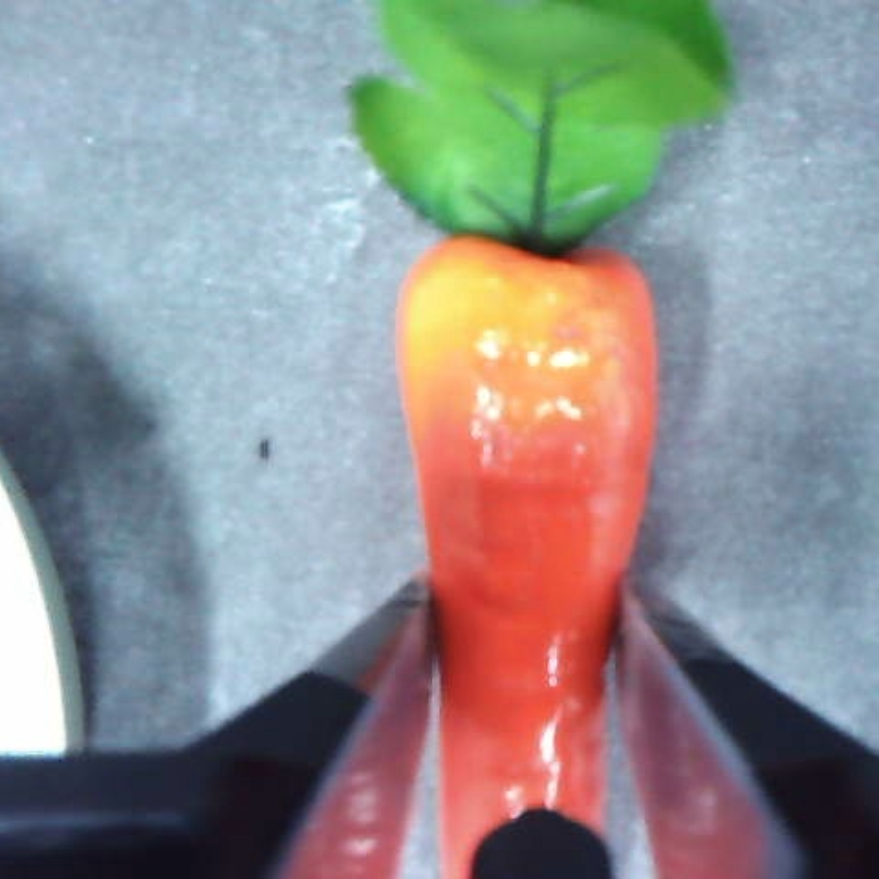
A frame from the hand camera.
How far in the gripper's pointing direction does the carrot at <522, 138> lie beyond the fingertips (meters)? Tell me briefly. Around 0.018 m to go.
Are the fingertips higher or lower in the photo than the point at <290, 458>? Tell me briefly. The fingertips are lower in the photo.
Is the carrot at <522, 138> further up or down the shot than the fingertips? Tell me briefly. The carrot at <522, 138> is further up in the shot.
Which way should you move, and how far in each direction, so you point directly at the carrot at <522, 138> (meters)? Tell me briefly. 0.001 m left and 0.069 m up should do it.
